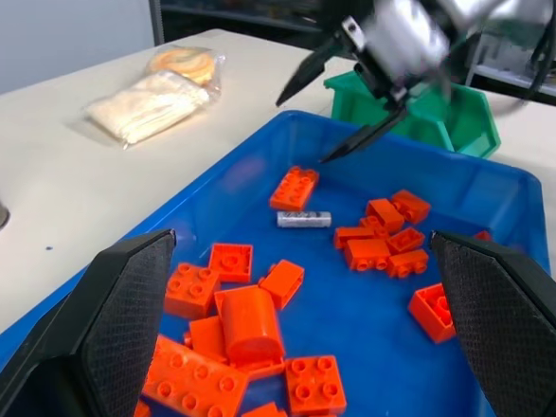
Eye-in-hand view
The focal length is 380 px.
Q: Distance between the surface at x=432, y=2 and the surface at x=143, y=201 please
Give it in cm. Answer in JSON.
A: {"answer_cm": 28.0}
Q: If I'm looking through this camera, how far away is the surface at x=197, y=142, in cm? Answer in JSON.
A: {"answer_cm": 44.0}
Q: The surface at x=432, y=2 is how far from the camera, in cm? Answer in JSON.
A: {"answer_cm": 26.3}
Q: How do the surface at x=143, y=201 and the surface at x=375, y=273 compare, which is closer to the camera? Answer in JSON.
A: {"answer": "surface at x=375, y=273"}
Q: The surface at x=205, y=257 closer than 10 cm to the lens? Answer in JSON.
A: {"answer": false}
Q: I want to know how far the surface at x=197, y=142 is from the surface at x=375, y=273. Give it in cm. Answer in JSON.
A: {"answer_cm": 26.3}
